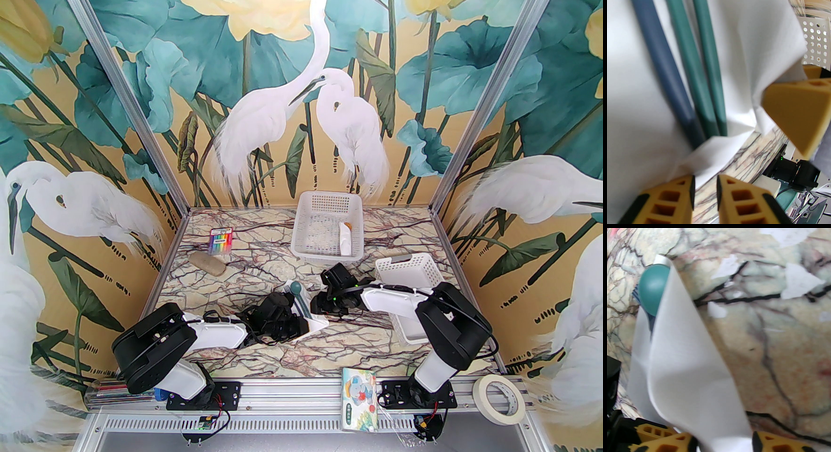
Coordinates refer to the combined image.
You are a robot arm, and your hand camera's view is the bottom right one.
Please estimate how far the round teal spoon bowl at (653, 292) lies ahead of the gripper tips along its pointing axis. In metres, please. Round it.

0.05

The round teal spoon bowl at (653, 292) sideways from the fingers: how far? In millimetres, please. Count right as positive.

-57

